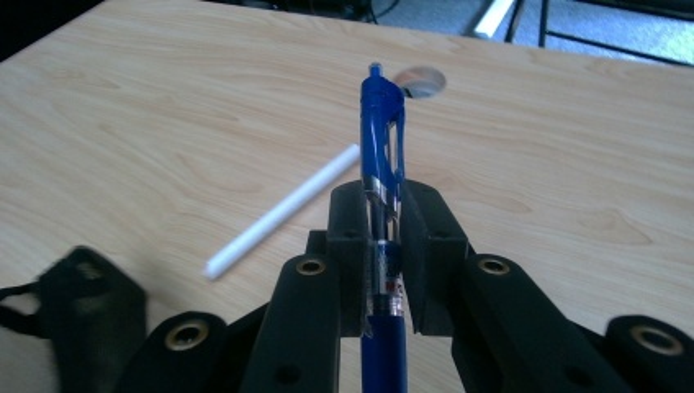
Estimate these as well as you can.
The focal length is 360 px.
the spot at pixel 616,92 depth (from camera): 28.8 cm
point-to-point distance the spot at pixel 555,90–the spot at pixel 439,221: 28.4 cm
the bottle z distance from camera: bottle not visible
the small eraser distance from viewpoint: small eraser not found
